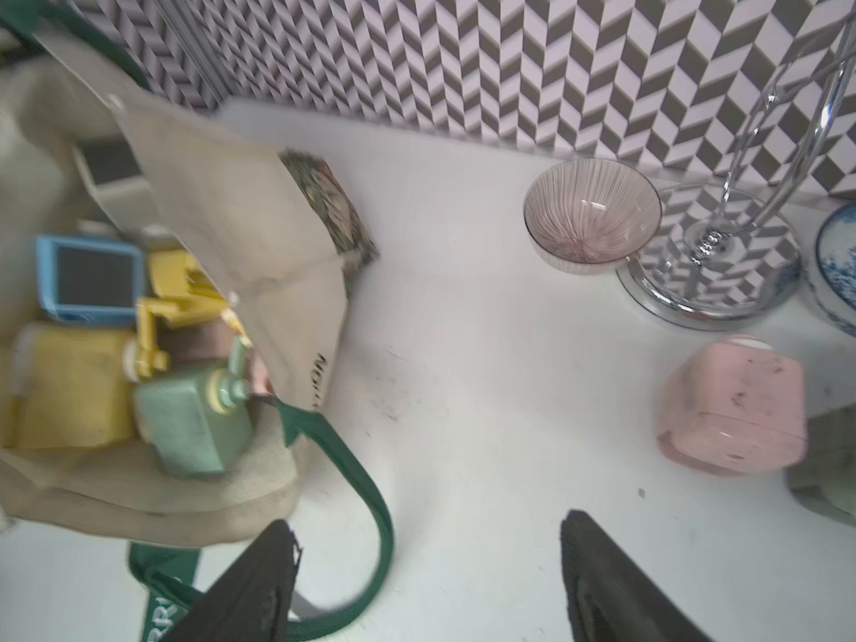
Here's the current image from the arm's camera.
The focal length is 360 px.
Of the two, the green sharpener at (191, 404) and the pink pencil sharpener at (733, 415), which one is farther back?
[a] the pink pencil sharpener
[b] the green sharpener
[b]
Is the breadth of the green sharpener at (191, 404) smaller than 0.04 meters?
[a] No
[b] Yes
[a]
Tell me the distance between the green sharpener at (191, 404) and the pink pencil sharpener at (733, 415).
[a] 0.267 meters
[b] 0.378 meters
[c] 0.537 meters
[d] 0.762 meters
[b]
